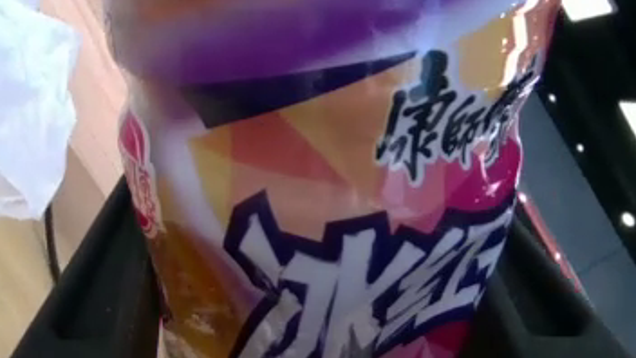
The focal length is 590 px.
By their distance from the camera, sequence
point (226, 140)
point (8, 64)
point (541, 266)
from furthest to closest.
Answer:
point (8, 64), point (541, 266), point (226, 140)

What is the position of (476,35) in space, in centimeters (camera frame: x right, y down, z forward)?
(1.6, -1.5, 6.3)

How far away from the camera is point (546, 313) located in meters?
0.09

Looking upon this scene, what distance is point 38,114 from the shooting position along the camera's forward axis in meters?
0.25

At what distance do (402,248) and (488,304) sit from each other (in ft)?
0.08

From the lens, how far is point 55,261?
1.174ft

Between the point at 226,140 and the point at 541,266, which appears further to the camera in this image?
the point at 541,266

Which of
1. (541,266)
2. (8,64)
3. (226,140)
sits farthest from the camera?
(8,64)

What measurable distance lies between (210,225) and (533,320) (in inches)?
1.99

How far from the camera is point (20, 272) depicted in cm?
31.8

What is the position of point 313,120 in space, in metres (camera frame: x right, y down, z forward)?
(-0.001, -0.006, 0.062)

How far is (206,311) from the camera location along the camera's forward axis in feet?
0.27

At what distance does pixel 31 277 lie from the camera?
1.065 ft

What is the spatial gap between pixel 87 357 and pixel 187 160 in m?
0.03

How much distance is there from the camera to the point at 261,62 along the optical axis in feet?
0.19

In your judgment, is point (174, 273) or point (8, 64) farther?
point (8, 64)

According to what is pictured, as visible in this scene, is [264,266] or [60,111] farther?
[60,111]

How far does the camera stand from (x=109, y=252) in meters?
0.09

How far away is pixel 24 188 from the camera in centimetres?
24.6

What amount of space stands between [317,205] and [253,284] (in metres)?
0.01

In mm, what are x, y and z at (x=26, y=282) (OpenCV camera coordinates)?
(-166, 59, 318)
